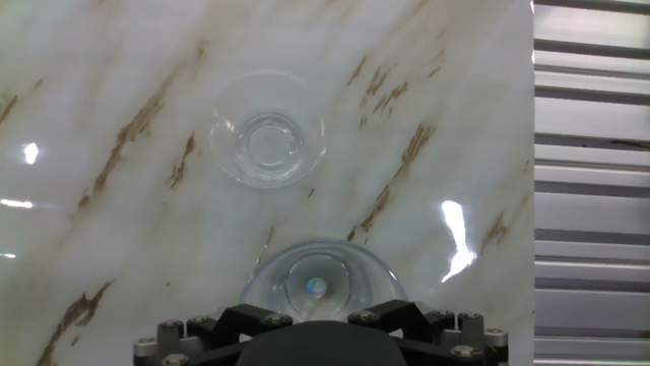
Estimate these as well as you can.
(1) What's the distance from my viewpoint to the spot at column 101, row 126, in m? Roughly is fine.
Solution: approx. 0.35m
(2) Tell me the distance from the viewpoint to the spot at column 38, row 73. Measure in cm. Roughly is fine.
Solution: approx. 35cm
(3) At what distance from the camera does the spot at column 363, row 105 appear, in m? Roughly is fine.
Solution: approx. 0.37m
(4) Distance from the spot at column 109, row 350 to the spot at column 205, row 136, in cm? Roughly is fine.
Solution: approx. 17cm
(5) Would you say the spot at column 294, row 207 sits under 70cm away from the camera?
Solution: yes
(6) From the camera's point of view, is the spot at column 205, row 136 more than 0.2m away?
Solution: yes
